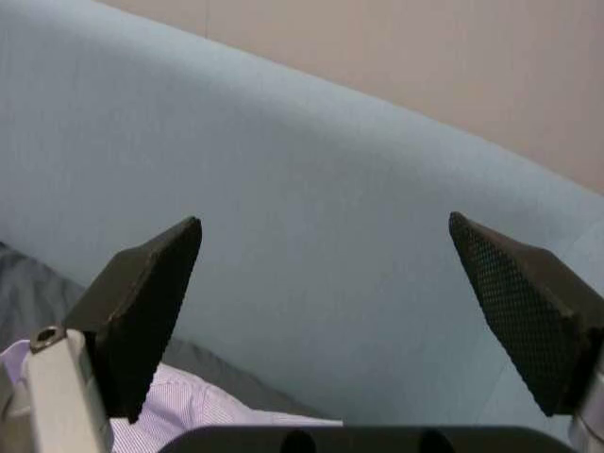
1. closer to camera: the surface at (56, 171) or the backrest near (311, 256)? Tell me briefly.
Going with the backrest near (311, 256).
2. closer to camera: the surface at (283, 371) or the surface at (497, 109)? Tell me briefly.
Going with the surface at (497, 109).
3. closer to camera: the surface at (365, 240) or the surface at (276, 30)? Tell me briefly.
Going with the surface at (365, 240).
4. How far is it from the backrest near (311, 256) over to the surface at (366, 395)? Use inches. Tell me briefly.
Roughly 7.8in.
5. What is the distance between the camera and the surface at (517, 34)? Use inches. Answer in a sentence.
It's 16.7in away.
6. Is the surface at (366, 395) at less than 30in from the camera?
yes
7. Straight-line distance, the surface at (497, 109) to the surface at (56, 171)? Use inches. Tell me briefly.
Around 29.4in.
8. distance the surface at (365, 240) and the surface at (517, 34)
Use inches. Tell me briefly.
11.9in or so.
